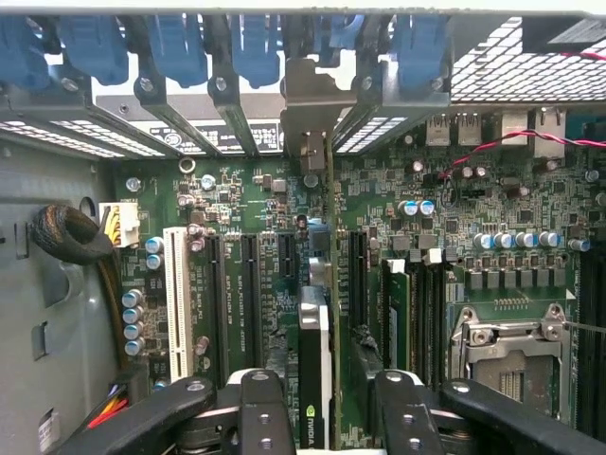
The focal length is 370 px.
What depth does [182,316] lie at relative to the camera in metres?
0.206

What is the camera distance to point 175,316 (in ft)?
0.676

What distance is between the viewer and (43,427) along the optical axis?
15.4 cm

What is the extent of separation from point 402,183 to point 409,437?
0.161 m

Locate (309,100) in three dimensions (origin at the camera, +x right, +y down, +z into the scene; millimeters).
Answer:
(2, -37, 105)

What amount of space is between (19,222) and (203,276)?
0.093m

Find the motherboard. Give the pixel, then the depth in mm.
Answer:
[284, 219], 216 mm

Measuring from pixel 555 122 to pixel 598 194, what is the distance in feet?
0.226

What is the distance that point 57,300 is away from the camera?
0.165m

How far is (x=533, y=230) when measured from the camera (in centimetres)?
22.4

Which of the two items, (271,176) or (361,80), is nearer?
(361,80)

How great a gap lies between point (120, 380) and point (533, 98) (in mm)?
252

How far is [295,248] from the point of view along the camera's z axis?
0.708 feet

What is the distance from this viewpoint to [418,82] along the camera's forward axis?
10.4cm

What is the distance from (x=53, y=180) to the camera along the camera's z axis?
164mm

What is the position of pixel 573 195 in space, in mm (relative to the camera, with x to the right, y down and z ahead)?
(165, -22, 224)

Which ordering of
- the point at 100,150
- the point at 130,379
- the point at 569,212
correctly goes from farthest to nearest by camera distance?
the point at 569,212
the point at 130,379
the point at 100,150

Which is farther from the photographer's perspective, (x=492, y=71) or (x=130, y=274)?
(x=130, y=274)
